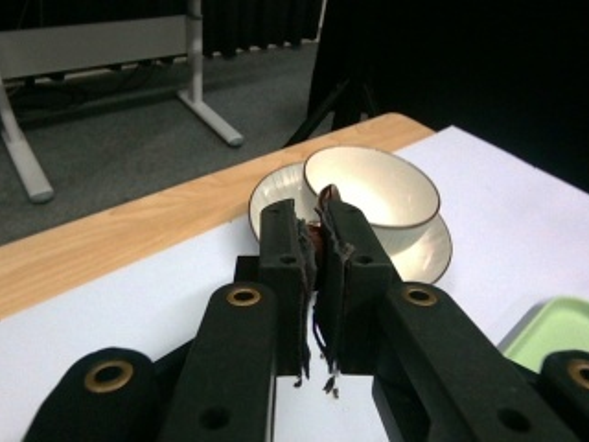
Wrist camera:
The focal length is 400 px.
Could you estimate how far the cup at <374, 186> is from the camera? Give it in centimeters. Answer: 38.0 centimeters.
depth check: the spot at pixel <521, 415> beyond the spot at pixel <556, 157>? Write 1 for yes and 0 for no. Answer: 0
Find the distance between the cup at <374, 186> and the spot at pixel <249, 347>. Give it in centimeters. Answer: I'd say 33.4 centimeters.
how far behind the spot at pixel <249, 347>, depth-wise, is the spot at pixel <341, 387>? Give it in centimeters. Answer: Looks like 21.6 centimeters.
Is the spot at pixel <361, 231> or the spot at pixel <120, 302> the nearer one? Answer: It looks like the spot at pixel <361, 231> is nearer.
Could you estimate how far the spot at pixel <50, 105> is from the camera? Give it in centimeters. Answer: It's 169.0 centimeters away.
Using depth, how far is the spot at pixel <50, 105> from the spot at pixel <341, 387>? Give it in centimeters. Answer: It comes to 190.2 centimeters.
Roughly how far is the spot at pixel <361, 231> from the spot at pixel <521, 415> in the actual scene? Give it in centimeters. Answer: About 5.2 centimeters, straight-line.
